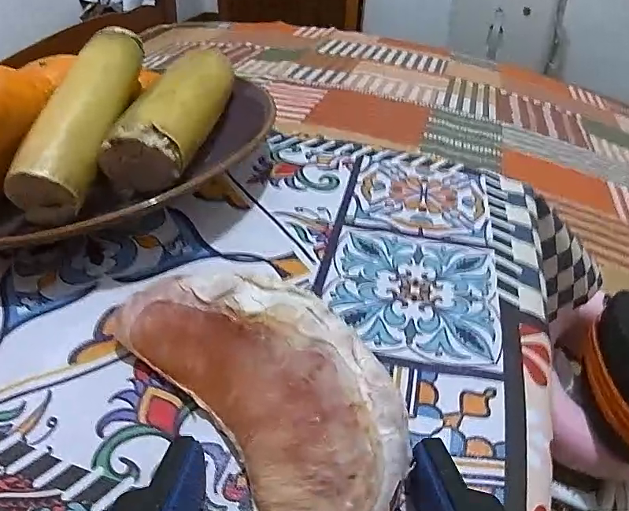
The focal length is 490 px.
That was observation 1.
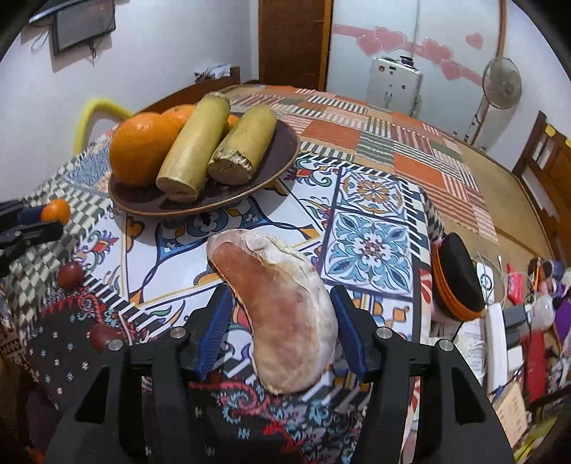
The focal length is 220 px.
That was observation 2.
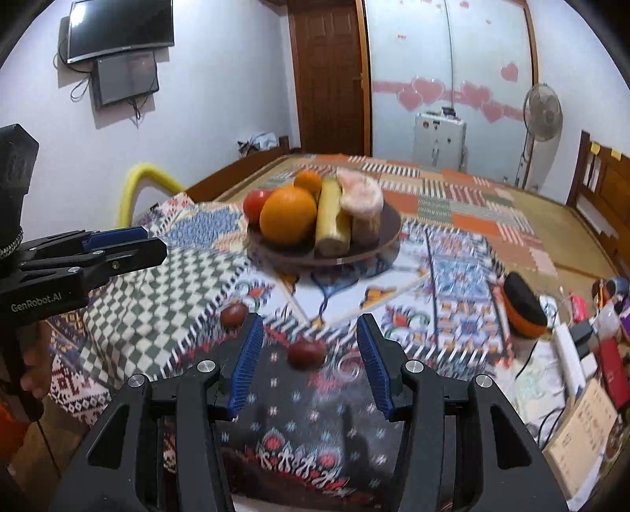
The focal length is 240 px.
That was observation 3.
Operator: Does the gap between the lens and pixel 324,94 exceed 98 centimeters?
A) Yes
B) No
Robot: A
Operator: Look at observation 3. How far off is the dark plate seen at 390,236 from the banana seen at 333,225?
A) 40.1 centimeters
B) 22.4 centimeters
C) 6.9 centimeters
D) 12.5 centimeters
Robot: C
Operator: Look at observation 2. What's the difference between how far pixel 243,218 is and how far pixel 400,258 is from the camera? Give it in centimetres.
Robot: 2.4 centimeters
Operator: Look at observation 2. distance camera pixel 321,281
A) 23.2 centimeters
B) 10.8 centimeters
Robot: B
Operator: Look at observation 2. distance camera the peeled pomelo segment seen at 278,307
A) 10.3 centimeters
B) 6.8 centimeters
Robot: A
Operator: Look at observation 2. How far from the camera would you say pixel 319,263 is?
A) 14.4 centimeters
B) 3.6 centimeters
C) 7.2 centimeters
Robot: A
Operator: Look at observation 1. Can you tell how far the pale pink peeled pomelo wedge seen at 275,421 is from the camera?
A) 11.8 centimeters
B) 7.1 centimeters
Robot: A
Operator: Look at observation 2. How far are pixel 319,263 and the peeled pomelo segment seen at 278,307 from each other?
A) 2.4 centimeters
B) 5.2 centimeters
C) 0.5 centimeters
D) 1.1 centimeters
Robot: B
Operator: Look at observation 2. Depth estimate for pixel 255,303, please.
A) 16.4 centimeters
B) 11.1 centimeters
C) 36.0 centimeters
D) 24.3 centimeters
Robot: B
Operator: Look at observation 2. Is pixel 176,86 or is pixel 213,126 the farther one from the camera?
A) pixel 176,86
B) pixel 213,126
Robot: A
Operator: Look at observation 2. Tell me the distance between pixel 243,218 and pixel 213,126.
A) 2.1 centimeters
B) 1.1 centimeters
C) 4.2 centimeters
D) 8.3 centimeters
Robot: D
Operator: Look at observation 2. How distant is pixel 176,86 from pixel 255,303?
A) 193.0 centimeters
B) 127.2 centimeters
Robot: A
